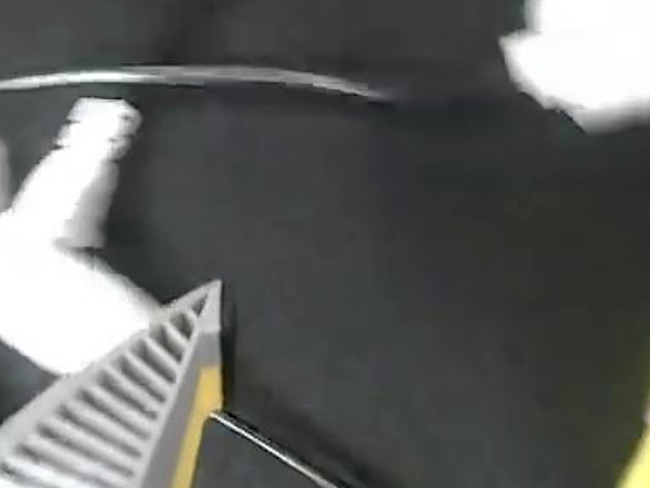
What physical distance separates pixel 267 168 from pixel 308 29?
3.6 centimetres

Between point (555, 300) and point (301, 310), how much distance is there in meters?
0.058

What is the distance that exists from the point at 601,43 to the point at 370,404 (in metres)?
0.097

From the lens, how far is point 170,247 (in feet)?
0.643

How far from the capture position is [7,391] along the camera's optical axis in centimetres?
20.4

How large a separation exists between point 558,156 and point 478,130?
1.9cm

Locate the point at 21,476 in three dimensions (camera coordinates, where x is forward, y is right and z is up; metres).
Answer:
(0.086, -0.033, -0.025)

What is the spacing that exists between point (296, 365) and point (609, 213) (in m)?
0.080

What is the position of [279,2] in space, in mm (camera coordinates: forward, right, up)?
(192, -11, 61)

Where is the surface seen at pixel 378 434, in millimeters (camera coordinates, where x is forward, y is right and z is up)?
(189, 12, -44)

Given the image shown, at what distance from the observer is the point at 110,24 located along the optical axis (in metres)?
0.199

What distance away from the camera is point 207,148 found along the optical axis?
0.638 feet

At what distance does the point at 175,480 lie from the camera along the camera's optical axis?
0.320 ft

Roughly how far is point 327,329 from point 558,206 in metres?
0.061

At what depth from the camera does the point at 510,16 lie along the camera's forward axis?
0.183 meters

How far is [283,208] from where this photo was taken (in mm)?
192

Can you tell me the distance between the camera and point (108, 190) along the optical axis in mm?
199

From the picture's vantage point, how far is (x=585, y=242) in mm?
181
